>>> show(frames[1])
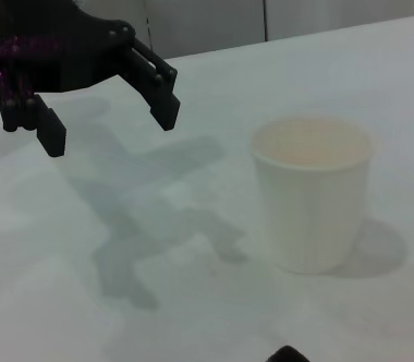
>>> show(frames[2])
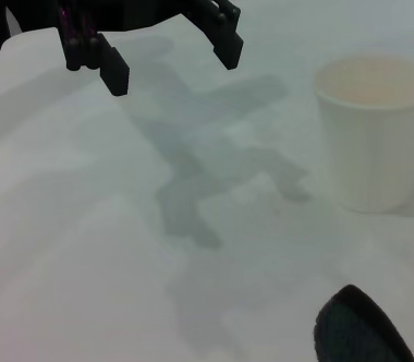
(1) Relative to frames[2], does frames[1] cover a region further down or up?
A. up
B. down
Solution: A
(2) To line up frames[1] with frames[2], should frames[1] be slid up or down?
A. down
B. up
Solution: B
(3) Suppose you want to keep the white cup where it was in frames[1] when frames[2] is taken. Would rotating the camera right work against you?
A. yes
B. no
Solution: B
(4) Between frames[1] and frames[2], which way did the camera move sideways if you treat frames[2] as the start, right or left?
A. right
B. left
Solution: A
